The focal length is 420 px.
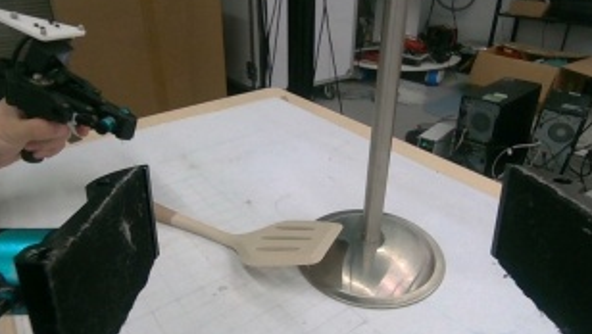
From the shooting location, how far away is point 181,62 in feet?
7.03

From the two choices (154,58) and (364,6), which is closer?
(154,58)

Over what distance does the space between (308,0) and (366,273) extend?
1.32 meters

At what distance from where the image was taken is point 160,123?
73.0 cm

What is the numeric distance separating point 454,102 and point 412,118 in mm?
435

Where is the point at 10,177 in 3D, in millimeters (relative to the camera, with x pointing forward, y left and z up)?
(563, 397, -15)

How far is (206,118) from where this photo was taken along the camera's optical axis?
752mm

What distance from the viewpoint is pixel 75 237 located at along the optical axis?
0.208 feet

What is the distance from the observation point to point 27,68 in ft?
1.35

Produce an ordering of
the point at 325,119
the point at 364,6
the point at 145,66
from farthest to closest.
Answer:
the point at 364,6
the point at 145,66
the point at 325,119

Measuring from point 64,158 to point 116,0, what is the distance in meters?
1.54

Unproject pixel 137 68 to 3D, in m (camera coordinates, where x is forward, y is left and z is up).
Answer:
(2.044, 0.787, 0.490)

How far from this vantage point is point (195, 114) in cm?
77.3

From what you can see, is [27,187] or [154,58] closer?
[27,187]

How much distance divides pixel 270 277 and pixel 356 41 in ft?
10.54

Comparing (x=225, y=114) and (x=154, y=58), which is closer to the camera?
(x=225, y=114)

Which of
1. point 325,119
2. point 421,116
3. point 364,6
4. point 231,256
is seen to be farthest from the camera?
point 364,6

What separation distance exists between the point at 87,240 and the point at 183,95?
225.7 cm

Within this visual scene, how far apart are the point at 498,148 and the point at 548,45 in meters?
1.96

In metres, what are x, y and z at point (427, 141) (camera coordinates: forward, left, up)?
(1.940, -0.601, 0.118)

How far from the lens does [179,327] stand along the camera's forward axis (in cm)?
34.1

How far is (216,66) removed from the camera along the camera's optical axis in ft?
7.38

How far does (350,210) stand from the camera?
1.590 feet
